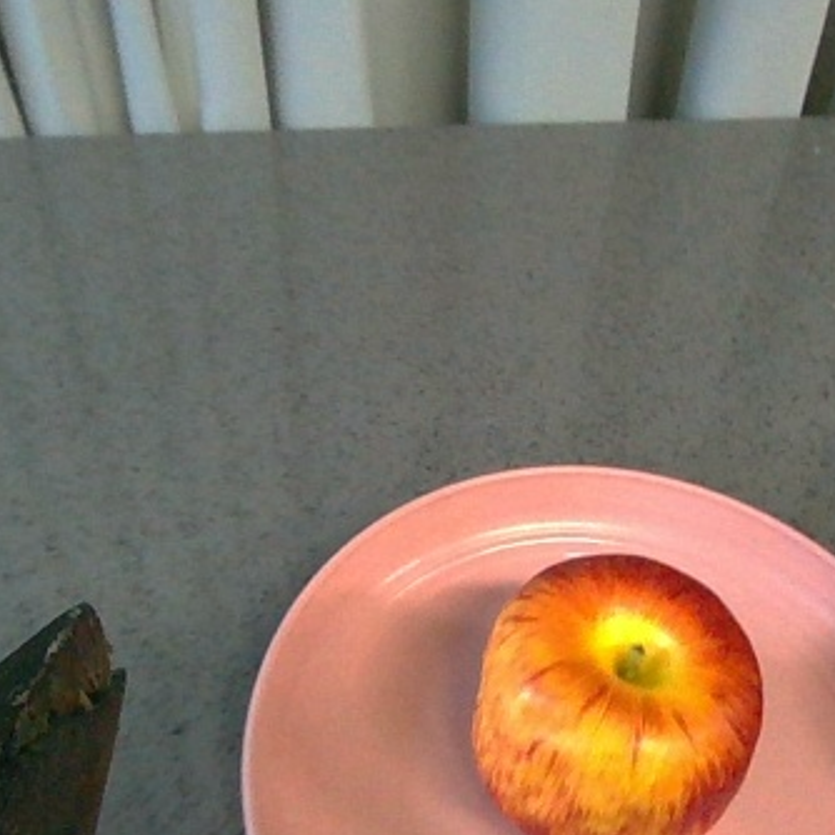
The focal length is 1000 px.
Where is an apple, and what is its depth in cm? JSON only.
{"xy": [623, 683], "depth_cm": 22.7}
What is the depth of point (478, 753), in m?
0.252
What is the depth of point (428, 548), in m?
0.320
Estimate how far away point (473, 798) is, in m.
0.271
